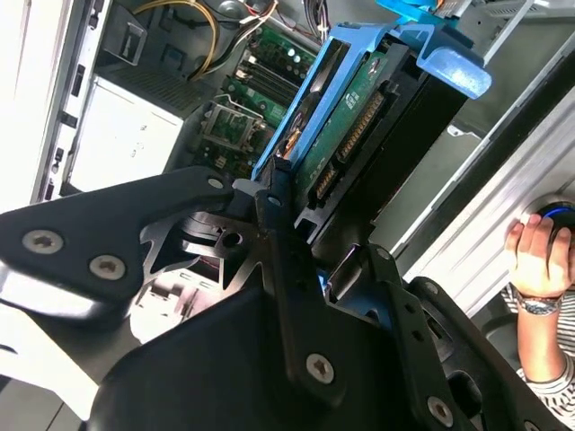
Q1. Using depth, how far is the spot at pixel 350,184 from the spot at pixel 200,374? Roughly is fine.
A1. 8 centimetres

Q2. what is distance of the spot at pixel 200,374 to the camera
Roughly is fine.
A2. 6 centimetres

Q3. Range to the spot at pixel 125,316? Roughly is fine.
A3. 7 centimetres

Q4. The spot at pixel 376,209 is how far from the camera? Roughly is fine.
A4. 13 centimetres

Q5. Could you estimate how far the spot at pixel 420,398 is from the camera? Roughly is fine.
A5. 7 centimetres

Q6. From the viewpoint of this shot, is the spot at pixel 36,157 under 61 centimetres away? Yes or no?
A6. Yes

